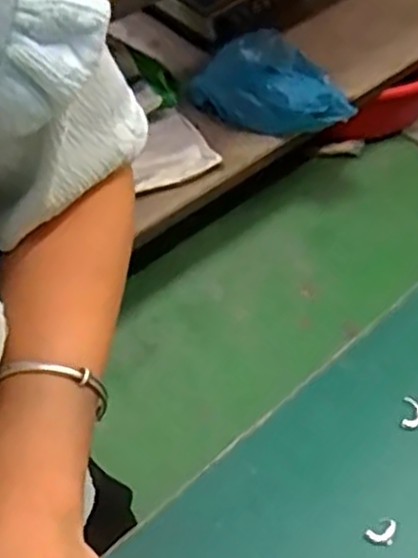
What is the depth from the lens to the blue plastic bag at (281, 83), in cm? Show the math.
Opposite edges: (229, 41), (320, 131)
Physical span across the line of sight: about 22.6 cm
Span in the image = sqrt((320 - 229)^2 + (131 - 41)^2) = 128 px
Focal length: about 710 px
Depth = focal length * physical span / span in the image = 710 * 22.6 / 128 = 125.4 cm
